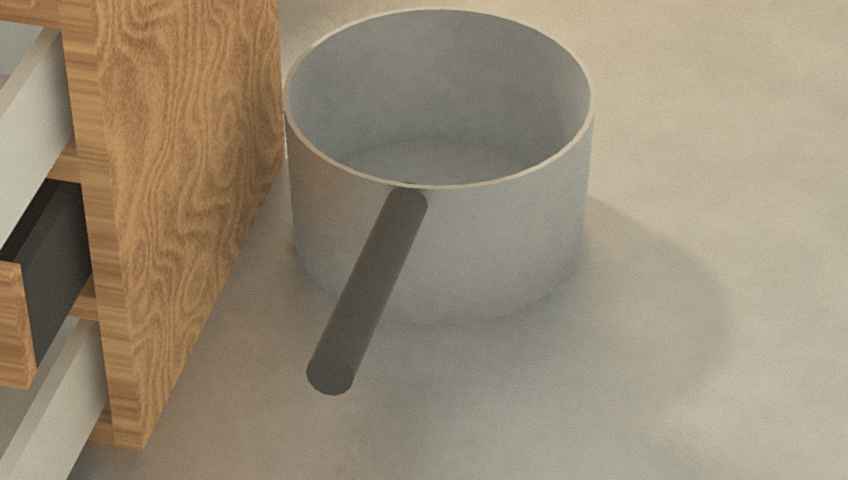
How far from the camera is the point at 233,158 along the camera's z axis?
1.153 m

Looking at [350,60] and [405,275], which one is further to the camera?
[350,60]

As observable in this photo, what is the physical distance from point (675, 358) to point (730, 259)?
0.090 meters

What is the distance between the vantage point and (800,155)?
49.72 inches

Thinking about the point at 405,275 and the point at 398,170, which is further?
the point at 398,170

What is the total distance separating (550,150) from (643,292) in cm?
11.4

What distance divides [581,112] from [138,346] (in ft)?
0.963

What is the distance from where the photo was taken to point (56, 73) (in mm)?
942

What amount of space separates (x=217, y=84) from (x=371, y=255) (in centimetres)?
14.5

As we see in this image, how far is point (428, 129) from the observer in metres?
1.263

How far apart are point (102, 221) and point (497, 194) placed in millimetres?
219

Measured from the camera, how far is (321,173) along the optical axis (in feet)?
3.650

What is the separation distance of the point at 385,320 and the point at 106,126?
0.254 metres

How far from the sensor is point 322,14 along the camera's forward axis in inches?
54.34

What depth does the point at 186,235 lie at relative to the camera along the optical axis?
3.575 ft

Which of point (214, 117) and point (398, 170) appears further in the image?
point (398, 170)

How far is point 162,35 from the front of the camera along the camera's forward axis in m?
1.003

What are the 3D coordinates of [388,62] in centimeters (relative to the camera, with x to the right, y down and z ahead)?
(-2.1, -10.3, 122.8)

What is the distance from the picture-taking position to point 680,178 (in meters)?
1.246

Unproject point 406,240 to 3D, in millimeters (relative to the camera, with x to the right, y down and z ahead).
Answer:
(-9, 0, 1048)

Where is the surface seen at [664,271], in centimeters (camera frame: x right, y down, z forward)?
(13.4, 1.8, 118.1)
